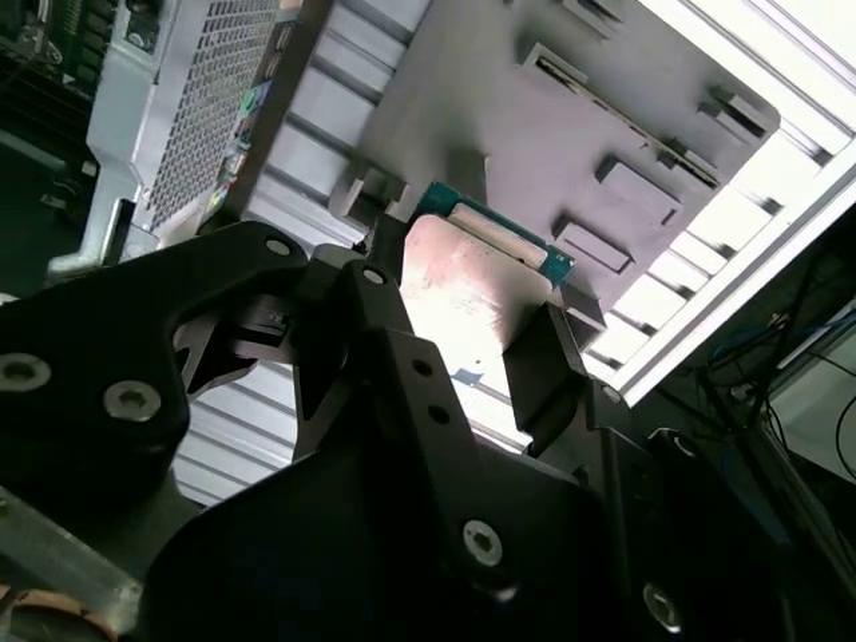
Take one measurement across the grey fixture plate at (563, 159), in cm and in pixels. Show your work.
Real span ≈ 21.6 cm
Edges: (408, 51), (703, 206)
Span in the image = √((703 - 408)² + (206 - 51)²) = 333 px
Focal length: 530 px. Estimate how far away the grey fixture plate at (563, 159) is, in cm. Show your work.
Depth = focal length · real span / span in the image = 530 · 21.6 / 333 = 34.4 cm
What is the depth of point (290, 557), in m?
0.06
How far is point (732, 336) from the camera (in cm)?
135.3
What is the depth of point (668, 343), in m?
0.42
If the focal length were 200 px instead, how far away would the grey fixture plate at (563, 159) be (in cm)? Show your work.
Depth = focal length · real span / span in the image = 200 · 21.6 / 333 = 13.0 cm
